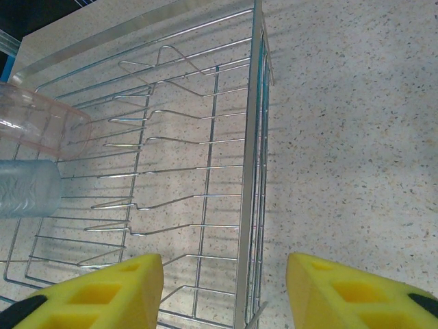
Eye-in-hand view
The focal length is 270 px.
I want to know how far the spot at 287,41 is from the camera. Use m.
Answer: about 0.320 metres
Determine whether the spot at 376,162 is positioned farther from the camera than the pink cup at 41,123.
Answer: no
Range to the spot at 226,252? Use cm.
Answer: about 28.3 centimetres
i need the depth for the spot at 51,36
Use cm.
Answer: about 65.0 centimetres
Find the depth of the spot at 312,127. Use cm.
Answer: about 27.7 centimetres
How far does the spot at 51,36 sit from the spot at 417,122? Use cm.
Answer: about 77.3 centimetres
